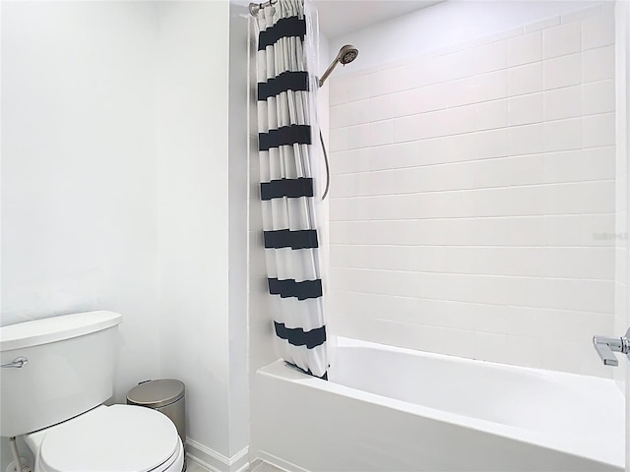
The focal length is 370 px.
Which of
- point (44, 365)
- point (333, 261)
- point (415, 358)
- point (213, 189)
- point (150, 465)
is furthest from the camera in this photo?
point (333, 261)

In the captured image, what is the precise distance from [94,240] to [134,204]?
259 millimetres

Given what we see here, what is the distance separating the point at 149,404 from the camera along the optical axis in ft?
5.28

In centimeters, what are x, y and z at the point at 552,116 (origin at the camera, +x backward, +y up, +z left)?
(-176, 57, -113)

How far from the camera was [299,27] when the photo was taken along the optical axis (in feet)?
5.31

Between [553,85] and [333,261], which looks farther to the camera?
[333,261]

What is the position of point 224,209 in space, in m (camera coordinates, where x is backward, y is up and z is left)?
(-1.67, 0.12, 0.41)

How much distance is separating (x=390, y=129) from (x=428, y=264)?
833 mm

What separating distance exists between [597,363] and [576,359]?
0.08 meters

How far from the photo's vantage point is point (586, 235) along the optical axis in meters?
1.70

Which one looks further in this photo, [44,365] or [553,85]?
[553,85]

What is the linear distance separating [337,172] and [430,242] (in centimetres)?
76

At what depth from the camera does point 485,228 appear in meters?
1.93

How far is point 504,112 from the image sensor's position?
73.9 inches

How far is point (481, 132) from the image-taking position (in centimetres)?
194

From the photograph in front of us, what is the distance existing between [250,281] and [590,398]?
153 cm

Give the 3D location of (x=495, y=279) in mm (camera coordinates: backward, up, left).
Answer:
(-1912, -226, -933)

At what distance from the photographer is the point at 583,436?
1257mm

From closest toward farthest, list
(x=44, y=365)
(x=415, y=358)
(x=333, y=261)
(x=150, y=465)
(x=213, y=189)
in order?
1. (x=150, y=465)
2. (x=44, y=365)
3. (x=213, y=189)
4. (x=415, y=358)
5. (x=333, y=261)

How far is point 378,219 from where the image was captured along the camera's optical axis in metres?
2.28

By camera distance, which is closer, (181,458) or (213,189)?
(181,458)

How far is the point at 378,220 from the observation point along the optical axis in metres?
2.28

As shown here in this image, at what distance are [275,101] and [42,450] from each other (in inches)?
61.1
